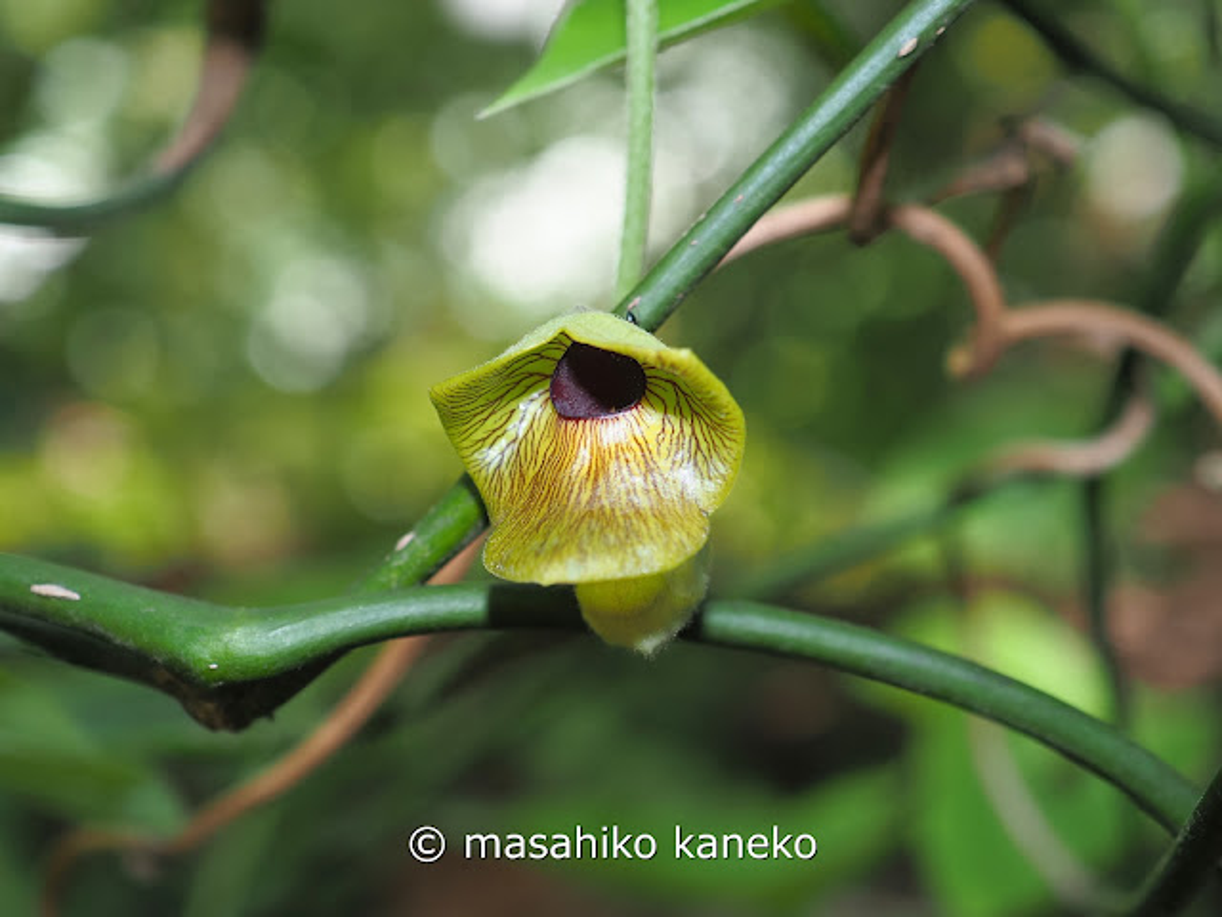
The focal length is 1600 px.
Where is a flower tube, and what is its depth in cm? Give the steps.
Pixel: (598, 469)
Edge pixels: (533, 331), (674, 633)
Size in the image = √((674 − 533)² + (633 − 331)²) = 333 px
Physical size ≈ 2.1 cm
Depth = focal length × physical size / size in the image = 1600 × 2.1 / 333 = 10.1 cm
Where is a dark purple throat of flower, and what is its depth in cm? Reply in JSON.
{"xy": [596, 383], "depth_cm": 10.8}
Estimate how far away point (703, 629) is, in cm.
10.5
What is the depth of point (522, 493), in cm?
10.4
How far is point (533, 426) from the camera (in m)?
0.108
